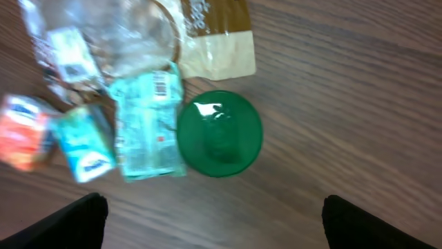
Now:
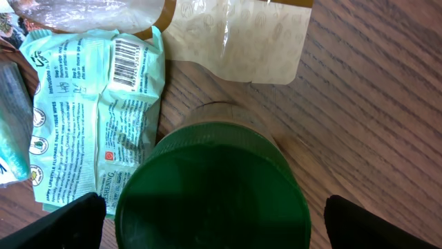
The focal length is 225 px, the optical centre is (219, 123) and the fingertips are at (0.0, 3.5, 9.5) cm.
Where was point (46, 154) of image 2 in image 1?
[126, 146]
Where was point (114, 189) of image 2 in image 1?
[167, 156]
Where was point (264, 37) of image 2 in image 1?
[230, 51]
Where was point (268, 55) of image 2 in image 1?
[236, 60]
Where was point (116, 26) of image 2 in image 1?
[150, 67]
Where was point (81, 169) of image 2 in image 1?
[146, 150]
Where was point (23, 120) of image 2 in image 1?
[108, 133]
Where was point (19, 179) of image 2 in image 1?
[112, 167]
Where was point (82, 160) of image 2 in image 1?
[146, 144]
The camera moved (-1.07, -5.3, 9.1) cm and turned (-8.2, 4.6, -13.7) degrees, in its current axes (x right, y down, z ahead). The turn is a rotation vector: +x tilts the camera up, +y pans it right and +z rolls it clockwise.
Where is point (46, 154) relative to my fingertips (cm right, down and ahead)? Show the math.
Match in image 1: (126, 146)
Lens distortion: small
Corrected for the turn = (126, 146) rotated by (8.2, -4.6, 13.7) degrees = (105, 88)
Disparity in y = 88 − 154 = -66 px
Pixels from centre = 88 − 123 = -35 px
Depth = (focal length × move down − pixels from centre × move ahead) / disparity = (225 × (-5.3) − (-35) × 9.1) / (-66) = (-1192.5 − (-318.5)) / (-66) = -874 / (-66) = 13.2 cm
Right of the camera ≈ -10.3 cm
Down from the camera ≈ 1.9 cm
Offset = (right, down, depth) − fingertips = (-10.3, 1.9, 13.2) − (0.0, 3.5, 9.5) = (-10.3, -1.6, 3.7) cm
Between the fingers? no
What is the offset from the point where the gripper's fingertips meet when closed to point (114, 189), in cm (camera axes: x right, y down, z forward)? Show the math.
Match in image 1: (167, 156)
Lens distortion: small
Corrected for the turn = (167, 156) rotated by (8.2, -4.6, 13.7) degrees = (145, 109)
Disparity in y = 109 − 189 = -80 px
Pixels from centre = 109 − 123 = -14 px
Depth = (focal length × move down − pixels from centre × move ahead) / disparity = (225 × (-5.3) − (-14) × 9.1) / (-80) = (-1192.5 − (-127.4)) / (-80) = -1065.1 / (-80) = 13.3 cm
Right of the camera = (x − centre x) × depth / focal length = (114 − 219) × 13.3 / 225 = -6.2 cm
Down from the camera = (y − centre y) × depth / focal length = (189 − 123) × 13.3 / 225 = 3.9 cm
Offset = (right, down, depth) − fingertips = (-6.2, 3.9, 13.3) − (0.0, 3.5, 9.5) = (-6.2, 0.4, 3.8) cm
Between the fingers? no
